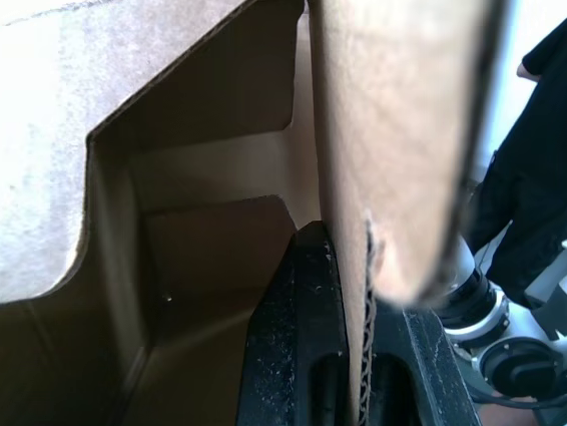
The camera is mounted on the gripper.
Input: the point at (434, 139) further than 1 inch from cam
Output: Yep
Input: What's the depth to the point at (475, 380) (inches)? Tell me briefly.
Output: About 14.5 inches.
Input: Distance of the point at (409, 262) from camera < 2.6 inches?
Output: Yep
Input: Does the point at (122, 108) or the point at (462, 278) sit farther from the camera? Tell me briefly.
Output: The point at (462, 278) is the more distant one.
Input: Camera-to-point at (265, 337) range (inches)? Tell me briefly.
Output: Maybe 2.5 inches.
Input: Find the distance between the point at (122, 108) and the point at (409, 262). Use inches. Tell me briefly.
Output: My estimate is 1.6 inches.
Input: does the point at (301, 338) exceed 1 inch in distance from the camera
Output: Yep
